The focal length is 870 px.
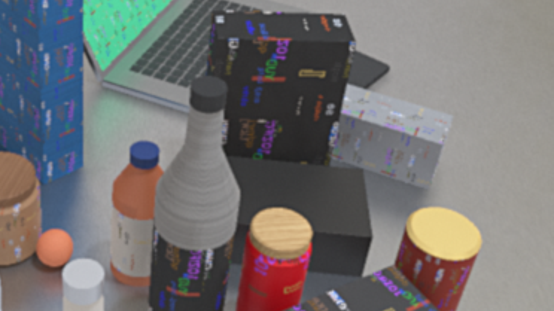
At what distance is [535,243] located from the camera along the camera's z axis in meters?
1.075

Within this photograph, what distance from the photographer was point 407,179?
1.126 m

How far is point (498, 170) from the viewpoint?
1177 mm

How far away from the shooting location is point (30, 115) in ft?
3.238

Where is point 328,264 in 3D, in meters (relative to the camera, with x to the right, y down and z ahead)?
(0.055, 0.119, 0.976)

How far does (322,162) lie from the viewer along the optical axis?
106.8cm

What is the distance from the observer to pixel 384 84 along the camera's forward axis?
4.283 feet

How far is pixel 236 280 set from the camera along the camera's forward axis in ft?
3.142

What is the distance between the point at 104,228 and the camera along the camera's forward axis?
0.990 meters

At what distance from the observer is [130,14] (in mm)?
1275
